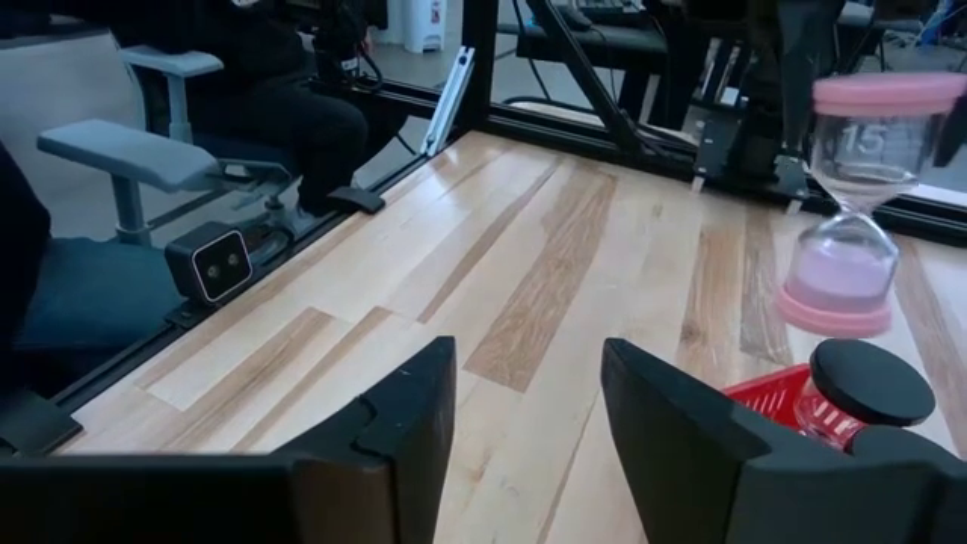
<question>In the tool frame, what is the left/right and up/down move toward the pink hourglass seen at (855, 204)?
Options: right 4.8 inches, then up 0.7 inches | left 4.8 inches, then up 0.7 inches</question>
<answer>right 4.8 inches, then up 0.7 inches</answer>
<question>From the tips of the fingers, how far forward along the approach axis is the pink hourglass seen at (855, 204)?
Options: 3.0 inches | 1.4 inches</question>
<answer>3.0 inches</answer>
